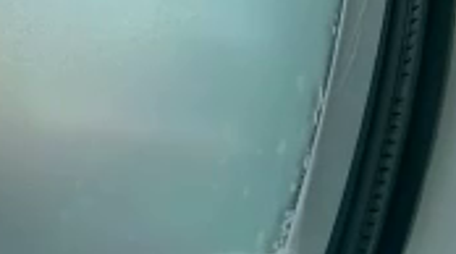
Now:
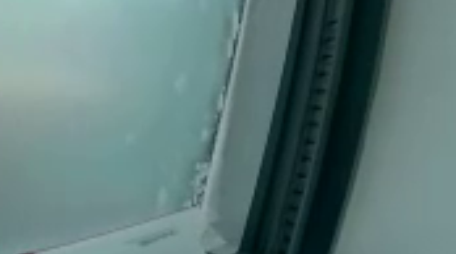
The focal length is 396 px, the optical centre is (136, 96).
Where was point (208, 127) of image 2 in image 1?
[295, 181]
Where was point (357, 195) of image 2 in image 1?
[414, 242]
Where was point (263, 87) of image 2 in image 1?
[341, 150]
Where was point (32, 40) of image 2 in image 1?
[197, 120]
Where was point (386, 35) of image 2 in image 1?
[443, 106]
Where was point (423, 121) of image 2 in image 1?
out of view
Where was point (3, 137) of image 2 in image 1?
[174, 189]
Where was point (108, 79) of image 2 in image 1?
[237, 146]
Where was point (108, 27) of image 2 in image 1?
[241, 108]
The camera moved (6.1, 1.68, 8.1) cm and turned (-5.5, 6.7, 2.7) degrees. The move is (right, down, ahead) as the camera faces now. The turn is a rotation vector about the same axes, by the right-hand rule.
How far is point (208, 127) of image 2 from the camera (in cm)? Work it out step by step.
Match in image 1: (295, 181)
Lens distortion: too large to triangulate
Estimated depth: about 34.3 cm
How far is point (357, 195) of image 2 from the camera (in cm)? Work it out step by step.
Match in image 1: (414, 242)
Lens distortion: too large to triangulate
Estimated depth: about 36.1 cm
